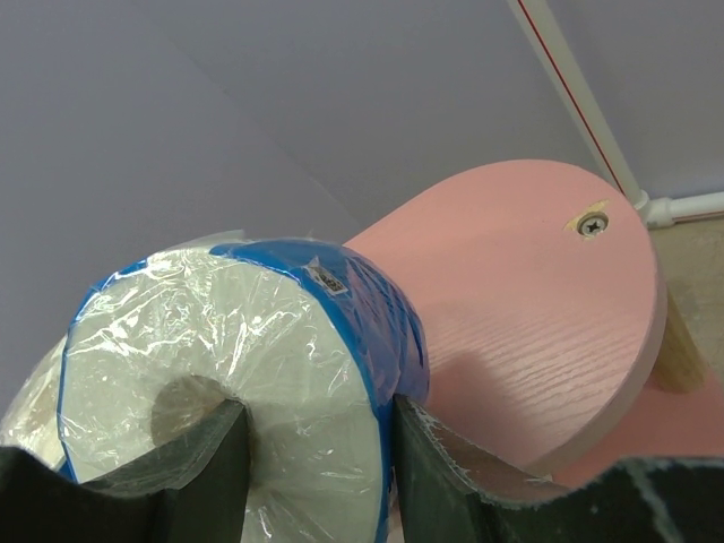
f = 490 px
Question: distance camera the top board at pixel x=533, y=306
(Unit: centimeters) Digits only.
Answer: 22.2

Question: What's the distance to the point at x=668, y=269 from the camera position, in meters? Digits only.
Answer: 0.568

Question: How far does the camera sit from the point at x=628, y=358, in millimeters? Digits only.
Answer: 186

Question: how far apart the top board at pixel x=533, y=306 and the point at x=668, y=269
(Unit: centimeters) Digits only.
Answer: 43.7

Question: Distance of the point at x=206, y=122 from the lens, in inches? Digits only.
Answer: 25.3

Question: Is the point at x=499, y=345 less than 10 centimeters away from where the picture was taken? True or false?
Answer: false

